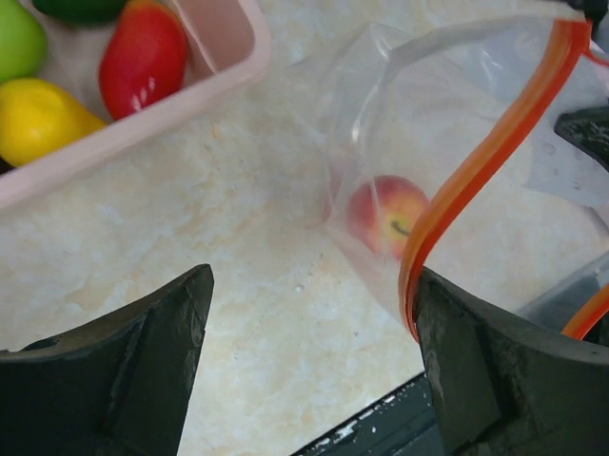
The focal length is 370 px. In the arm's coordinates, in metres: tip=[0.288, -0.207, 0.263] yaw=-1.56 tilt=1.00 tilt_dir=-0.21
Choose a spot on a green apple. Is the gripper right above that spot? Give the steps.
Green apple: pixel (24, 45)
Going straight down, the gripper lands at: (238, 267)
Offset right in the picture ≈ -0.169 m
Offset up in the picture ≈ 0.166 m
Picture right, in the arm's axes = (cos(yaw), sin(yaw)) = (cos(-1.56), sin(-1.56)) = (0.011, -1.000)
Picture up, in the arm's axes = (-sin(yaw), cos(yaw)) = (1.000, 0.011)
Move = offset right × picture right + offset up × picture up = -0.169 × (0.011, -1.000) + 0.166 × (1.000, 0.011) = (0.164, 0.171) m
Target = tip + move = (0.288, -0.207) + (0.164, 0.171) = (0.452, -0.036) m
Length of the move = √(0.164² + 0.171²) = 0.237 m
Lined up (within 0.02 m)? 0.237 ≥ 0.02, so no
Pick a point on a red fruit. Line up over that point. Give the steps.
Red fruit: pixel (143, 68)
Going straight down, the gripper lands at: (238, 267)
Offset right in the picture ≈ -0.088 m
Offset up in the picture ≈ 0.162 m
Picture right, in the arm's axes = (cos(yaw), sin(yaw)) = (cos(-1.56), sin(-1.56)) = (0.011, -1.000)
Picture up, in the arm's axes = (-sin(yaw), cos(yaw)) = (1.000, 0.011)
Move = offset right × picture right + offset up × picture up = -0.088 × (0.011, -1.000) + 0.162 × (1.000, 0.011) = (0.161, 0.090) m
Target = tip + move = (0.288, -0.207) + (0.161, 0.090) = (0.449, -0.117) m
Length of the move = √(0.161² + 0.090²) = 0.184 m
Lined up before the move (within 0.02 m)? 0.184 ≥ 0.02, so no
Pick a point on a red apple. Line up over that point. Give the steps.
Red apple: pixel (385, 206)
Going straight down, the gripper lands at: (238, 267)
Offset right in the picture ≈ 0.171 m
Offset up in the picture ≈ 0.070 m
Picture right, in the arm's axes = (cos(yaw), sin(yaw)) = (cos(-1.56), sin(-1.56)) = (0.011, -1.000)
Picture up, in the arm's axes = (-sin(yaw), cos(yaw)) = (1.000, 0.011)
Move = offset right × picture right + offset up × picture up = 0.171 × (0.011, -1.000) + 0.070 × (1.000, 0.011) = (0.072, -0.170) m
Target = tip + move = (0.288, -0.207) + (0.072, -0.170) = (0.360, -0.377) m
Length of the move = √(0.072² + (-0.170)²) = 0.185 m
Lined up before the move (within 0.02 m)? 0.185 ≥ 0.02, so no
